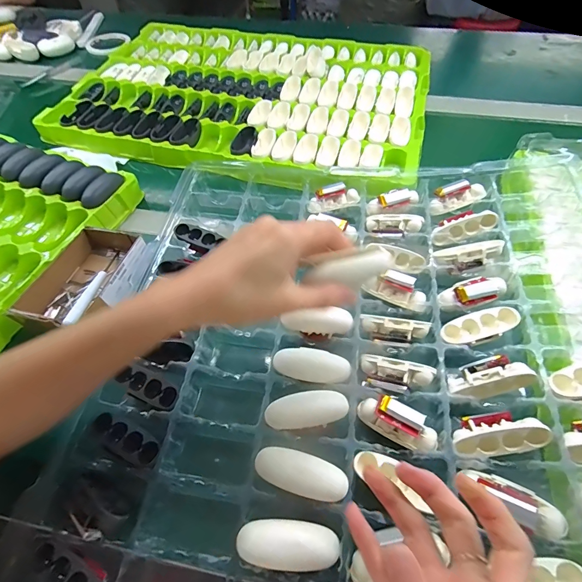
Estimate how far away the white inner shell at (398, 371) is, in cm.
29.6
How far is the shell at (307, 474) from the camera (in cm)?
24.6
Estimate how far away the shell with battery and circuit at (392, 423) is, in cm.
27.2
